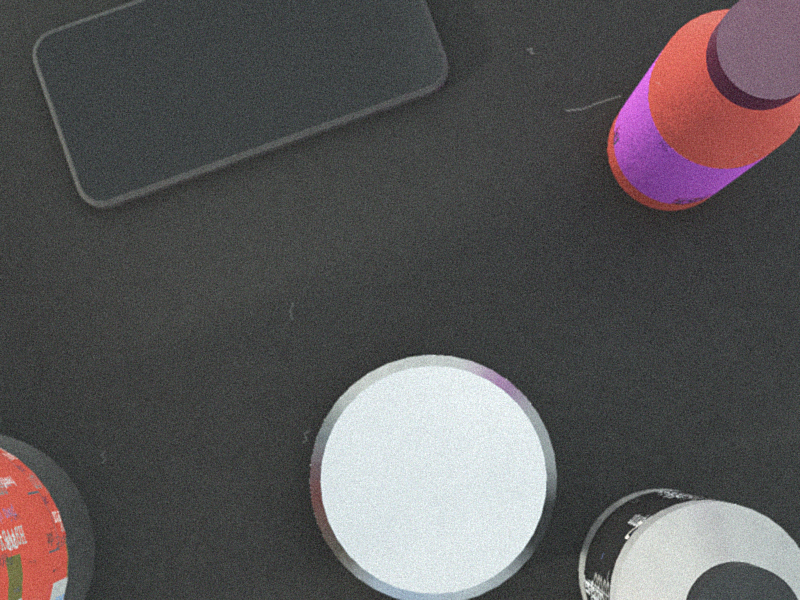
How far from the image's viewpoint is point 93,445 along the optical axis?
0.50 meters

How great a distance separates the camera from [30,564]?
16.25 inches

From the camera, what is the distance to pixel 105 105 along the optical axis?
50.5cm

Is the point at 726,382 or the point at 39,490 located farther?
the point at 726,382

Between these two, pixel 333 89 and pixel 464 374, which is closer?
pixel 464 374

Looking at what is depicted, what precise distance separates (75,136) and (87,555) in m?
0.15

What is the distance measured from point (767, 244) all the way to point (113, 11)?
0.847 feet

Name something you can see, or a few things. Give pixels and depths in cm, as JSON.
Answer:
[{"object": "phone", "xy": [223, 82], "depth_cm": 50.6}]

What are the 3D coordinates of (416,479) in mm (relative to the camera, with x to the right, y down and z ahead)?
(6, 61, 466)

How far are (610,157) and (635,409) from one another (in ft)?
0.31

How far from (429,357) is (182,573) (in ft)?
0.40

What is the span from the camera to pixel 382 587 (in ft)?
1.53

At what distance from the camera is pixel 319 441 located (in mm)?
470

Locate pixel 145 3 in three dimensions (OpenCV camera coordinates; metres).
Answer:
(-0.095, -0.110, 0.509)

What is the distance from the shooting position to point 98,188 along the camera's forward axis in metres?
0.50

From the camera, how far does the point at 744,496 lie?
1.642ft

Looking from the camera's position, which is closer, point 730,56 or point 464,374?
point 730,56

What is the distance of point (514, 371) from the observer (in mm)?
504
